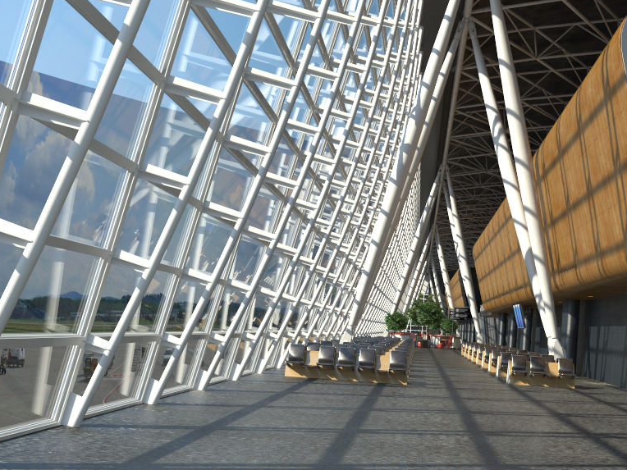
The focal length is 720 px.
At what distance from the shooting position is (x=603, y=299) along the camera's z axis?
26.0m

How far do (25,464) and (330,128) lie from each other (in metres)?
14.7

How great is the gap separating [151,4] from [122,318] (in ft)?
12.0

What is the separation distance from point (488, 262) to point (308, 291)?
23474mm

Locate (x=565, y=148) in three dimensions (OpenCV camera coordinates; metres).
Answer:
(7.21, -2.44, 21.16)

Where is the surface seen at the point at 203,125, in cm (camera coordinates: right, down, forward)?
(-163, -160, 1101)

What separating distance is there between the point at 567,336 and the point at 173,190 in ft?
73.3

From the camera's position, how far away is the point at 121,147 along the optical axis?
8.70m

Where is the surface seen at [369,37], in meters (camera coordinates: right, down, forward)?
(1.61, -5.59, 21.49)

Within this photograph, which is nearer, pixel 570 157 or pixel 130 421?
pixel 130 421

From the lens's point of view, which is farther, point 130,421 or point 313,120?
point 313,120

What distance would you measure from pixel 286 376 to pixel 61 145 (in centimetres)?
1262

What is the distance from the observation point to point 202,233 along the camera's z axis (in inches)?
486

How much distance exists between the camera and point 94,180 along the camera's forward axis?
27.2 feet

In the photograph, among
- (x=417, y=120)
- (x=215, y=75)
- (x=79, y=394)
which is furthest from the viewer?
(x=417, y=120)

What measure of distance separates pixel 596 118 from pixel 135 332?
12415mm

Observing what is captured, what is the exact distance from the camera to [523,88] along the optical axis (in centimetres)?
4818

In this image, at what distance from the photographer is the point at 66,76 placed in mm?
7240

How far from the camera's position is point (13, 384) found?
25.3 ft

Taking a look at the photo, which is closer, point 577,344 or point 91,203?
point 91,203

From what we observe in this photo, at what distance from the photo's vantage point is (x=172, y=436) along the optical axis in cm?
848

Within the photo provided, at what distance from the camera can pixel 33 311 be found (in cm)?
772

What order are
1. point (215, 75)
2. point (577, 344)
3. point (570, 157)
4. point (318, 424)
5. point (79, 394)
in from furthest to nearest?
1. point (577, 344)
2. point (570, 157)
3. point (215, 75)
4. point (318, 424)
5. point (79, 394)
